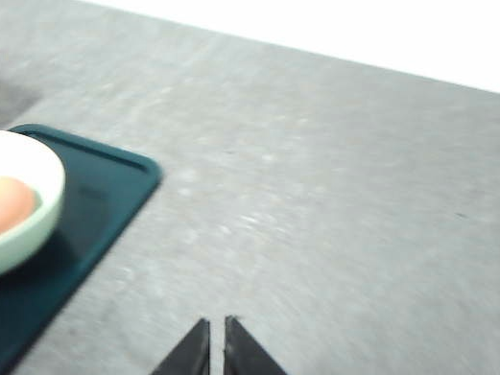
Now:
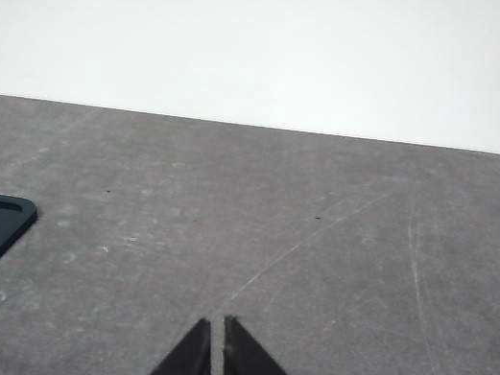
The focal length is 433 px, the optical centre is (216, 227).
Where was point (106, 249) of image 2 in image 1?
[226, 231]
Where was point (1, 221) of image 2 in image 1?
[127, 182]
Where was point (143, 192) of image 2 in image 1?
[266, 158]
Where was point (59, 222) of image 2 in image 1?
[181, 190]
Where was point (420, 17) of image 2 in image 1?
out of view
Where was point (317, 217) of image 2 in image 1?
[459, 213]
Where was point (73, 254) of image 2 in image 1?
[194, 233]
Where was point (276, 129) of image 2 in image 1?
[423, 76]
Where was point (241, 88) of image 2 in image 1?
[390, 23]
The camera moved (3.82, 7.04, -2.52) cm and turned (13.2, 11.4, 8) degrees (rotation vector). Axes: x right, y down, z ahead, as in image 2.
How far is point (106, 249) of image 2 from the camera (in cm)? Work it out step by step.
Same point in image 1: (226, 231)
Lens distortion: small
Without the rotation = (226, 231) rotated by (-13.2, -11.4, -8) degrees = (146, 338)
Shift in y = 338 - 249 = 89 px
Pixels from centre = 338 - 227 = 111 px
Depth = (focal length × move down - pixels from centre × move ahead) / shift = (433 × 7.04 - 111 × (-2.52)) / 89 = (3048.32 - (-279.72)) / 89 = 3328.04 / 89 = 37.4 cm
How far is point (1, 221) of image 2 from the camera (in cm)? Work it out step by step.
Same point in image 1: (127, 182)
Lens distortion: small
Without the rotation = (127, 182) rotated by (-13.2, -11.4, -8) degrees = (32, 303)
Shift in y = 303 - 221 = 82 px
Pixels from centre = 303 - 227 = 76 px
Depth = (focal length × move down - pixels from centre × move ahead) / shift = (433 × 7.04 - 76 × (-2.52)) / 82 = (3048.32 - (-191.52)) / 82 = 3239.84 / 82 = 39.5 cm
